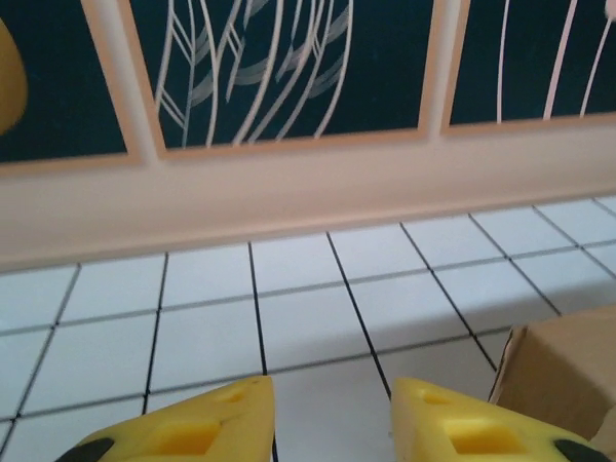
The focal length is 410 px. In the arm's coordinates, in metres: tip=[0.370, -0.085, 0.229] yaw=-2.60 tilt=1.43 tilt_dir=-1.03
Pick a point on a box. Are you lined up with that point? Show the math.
Box: pixel (581, 364)
Going straight down, the gripper lands: below the image
Offset right in the image ≈ 0.099 m
Offset up in the image ≈ 0.048 m
Image right, in the arm's axes = (cos(yaw), sin(yaw)) = (cos(-2.60), sin(-2.60)) = (-0.857, -0.516)
Image up, in the arm's axes = (-sin(yaw), cos(yaw)) = (0.516, -0.857)
Move = offset right * image right + offset up * image up = 0.099 * (-0.857, -0.516) + 0.048 * (0.516, -0.857) = (-0.060, -0.092) m
Goal = tip + move = (0.370, -0.085) + (-0.060, -0.092) = (0.310, -0.177) m
Length of the move = sqrt((-0.060)^2 + (-0.092)^2) = 0.110 m
Lined up (within 0.02 m)? 0.110 >= 0.02, so no
